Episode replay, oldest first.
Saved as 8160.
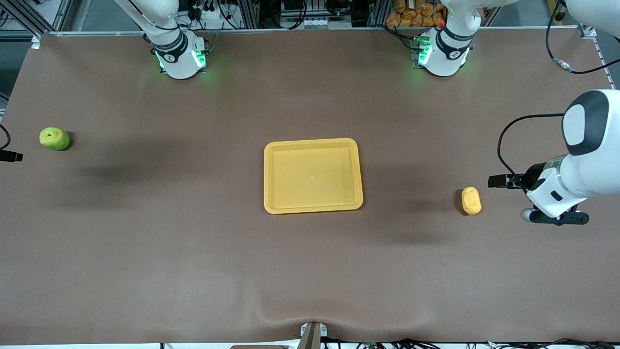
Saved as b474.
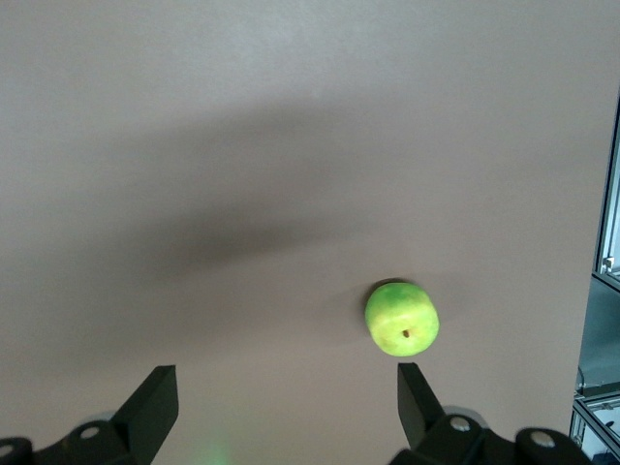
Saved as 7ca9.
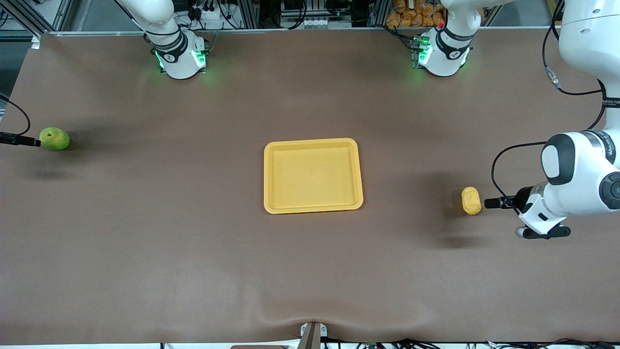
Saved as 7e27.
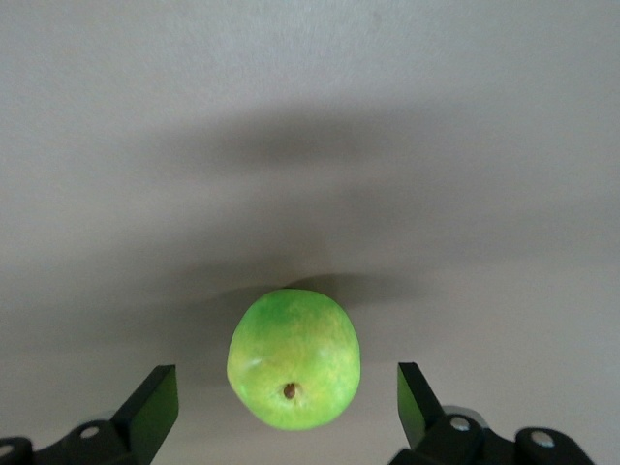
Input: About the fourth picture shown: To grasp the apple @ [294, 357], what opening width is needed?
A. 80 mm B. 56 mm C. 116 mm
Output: A
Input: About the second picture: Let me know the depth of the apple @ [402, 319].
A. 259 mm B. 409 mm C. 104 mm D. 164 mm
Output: B
